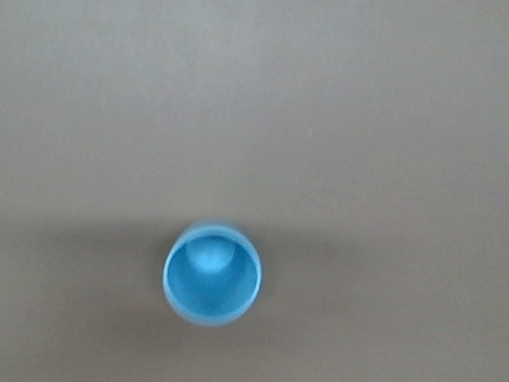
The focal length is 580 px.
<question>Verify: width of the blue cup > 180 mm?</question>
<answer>No</answer>
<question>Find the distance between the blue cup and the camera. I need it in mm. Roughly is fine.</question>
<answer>562 mm</answer>
